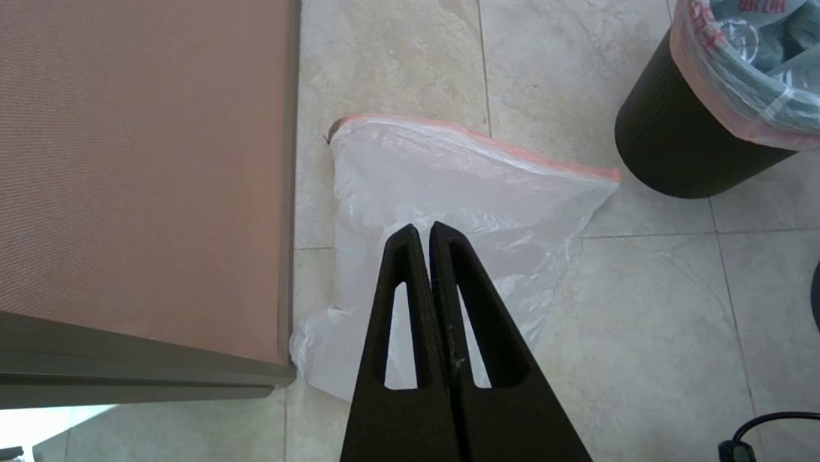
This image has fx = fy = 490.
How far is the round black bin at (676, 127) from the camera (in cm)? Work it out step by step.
Actual size ≈ 18.5 cm
Edge pixels: (634, 87), (736, 183)
Apparent size = √((736 - 634)² + (183 - 87)²) = 140 px
Depth = focal length · actual size / apparent size = 490 · 18.5 / 140 = 64.8 cm
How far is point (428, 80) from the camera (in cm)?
79.5
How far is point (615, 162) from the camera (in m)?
0.736
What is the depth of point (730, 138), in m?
0.544
